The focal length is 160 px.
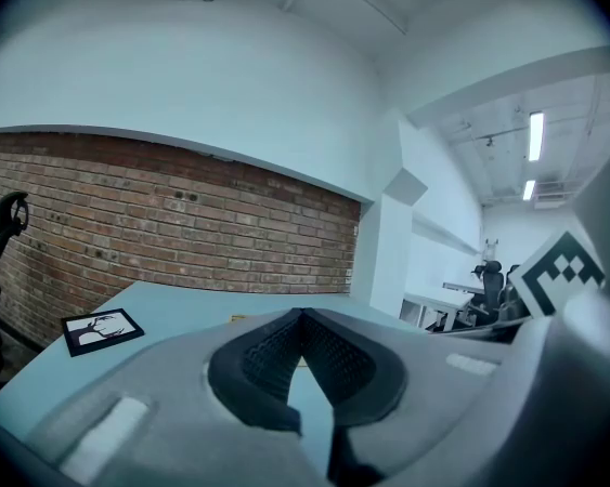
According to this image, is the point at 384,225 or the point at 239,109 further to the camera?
the point at 384,225

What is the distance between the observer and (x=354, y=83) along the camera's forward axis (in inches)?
37.14

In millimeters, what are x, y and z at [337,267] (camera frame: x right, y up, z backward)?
(218, -166, -1090)

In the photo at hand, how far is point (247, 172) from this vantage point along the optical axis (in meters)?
0.783

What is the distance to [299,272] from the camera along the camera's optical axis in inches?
37.73

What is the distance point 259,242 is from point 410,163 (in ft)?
3.521

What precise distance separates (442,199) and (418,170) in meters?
1.286

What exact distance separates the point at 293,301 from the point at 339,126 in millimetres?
1087

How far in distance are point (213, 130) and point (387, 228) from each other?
113.8cm

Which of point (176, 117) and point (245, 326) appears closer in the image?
point (245, 326)

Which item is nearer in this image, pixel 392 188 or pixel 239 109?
pixel 239 109

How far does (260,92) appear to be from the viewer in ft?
2.097

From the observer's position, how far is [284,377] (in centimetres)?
8.9

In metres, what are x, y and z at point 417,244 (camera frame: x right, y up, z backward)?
(1.269, -0.023, -1.643)

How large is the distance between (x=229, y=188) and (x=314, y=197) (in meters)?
0.497

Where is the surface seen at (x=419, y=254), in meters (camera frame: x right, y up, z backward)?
(1.331, -0.150, -1.685)

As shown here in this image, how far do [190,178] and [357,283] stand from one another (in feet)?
3.867

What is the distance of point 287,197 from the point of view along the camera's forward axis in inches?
35.32

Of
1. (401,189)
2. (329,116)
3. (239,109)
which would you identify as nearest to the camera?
(239,109)

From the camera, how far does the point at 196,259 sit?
70.0 centimetres

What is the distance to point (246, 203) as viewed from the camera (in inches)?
31.30

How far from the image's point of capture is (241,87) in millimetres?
589

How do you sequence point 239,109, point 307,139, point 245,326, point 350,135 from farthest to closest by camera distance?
point 350,135 > point 307,139 > point 239,109 > point 245,326
